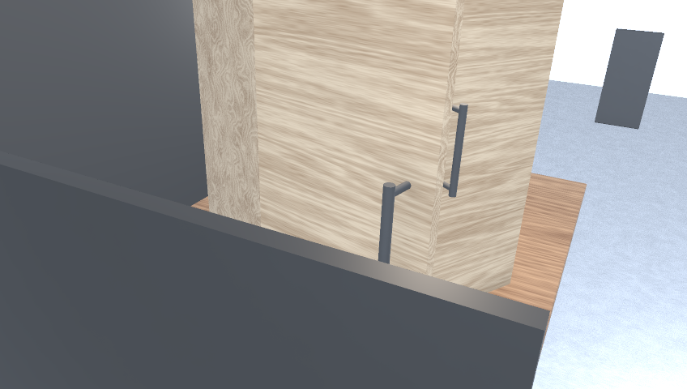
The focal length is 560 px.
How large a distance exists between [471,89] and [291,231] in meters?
0.328

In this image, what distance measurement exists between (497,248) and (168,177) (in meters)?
1.000

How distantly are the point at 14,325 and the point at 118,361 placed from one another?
155mm

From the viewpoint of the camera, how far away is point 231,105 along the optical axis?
0.694m

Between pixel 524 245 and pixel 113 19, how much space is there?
105.4 cm

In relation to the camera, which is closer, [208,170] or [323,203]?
[323,203]

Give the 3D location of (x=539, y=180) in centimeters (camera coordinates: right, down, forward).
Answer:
(51.0, -3.7, 145.1)

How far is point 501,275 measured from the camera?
0.983 meters

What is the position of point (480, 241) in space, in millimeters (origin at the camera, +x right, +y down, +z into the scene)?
(224, 78, 912)

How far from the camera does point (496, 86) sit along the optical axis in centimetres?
79.3

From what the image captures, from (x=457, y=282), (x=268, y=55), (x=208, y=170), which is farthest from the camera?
(x=457, y=282)

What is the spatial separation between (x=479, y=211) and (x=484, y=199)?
0.064ft

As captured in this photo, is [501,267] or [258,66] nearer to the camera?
[258,66]

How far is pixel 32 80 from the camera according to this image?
45.27 inches

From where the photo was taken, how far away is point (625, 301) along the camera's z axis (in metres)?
2.086

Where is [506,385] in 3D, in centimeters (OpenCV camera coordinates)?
(9.7, 11.3, 32.9)

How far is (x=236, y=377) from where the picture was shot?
0.446 metres

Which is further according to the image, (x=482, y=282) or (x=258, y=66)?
(x=482, y=282)

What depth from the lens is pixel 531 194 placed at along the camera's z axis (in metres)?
1.371

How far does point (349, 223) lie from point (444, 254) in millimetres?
339

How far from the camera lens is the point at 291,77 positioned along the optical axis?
0.566 meters

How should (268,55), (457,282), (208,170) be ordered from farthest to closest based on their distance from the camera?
(457,282), (208,170), (268,55)

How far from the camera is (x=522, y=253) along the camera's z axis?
43.82 inches
